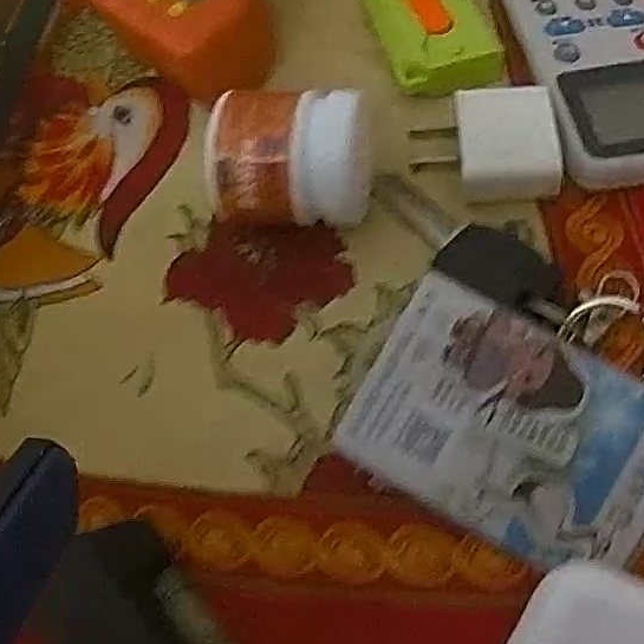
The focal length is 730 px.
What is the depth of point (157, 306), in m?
0.22
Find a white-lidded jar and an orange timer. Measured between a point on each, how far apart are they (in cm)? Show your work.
White-lidded jar: at (287, 157), depth: about 19.9 cm
Orange timer: at (189, 13), depth: about 23.1 cm
Difference across the image: about 6.4 cm
Depth difference = 23.1 - 19.9 = 3.2 cm
Distance = sqrt(difference across the image^2 + depth difference^2) = sqrt(6.4^2 + 3.2^2) = 7.2 cm
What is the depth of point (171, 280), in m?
0.23
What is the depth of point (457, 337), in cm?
18.9
